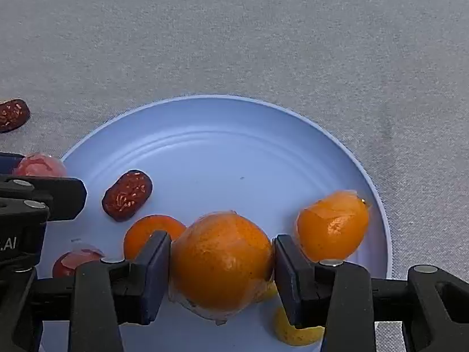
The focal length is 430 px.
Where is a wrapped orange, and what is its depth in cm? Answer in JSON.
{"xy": [220, 260], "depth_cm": 12.9}
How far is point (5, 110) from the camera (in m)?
0.297
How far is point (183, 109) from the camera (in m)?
0.274
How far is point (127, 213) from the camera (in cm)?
24.3
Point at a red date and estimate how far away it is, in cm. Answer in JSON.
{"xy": [127, 195], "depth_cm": 24.3}
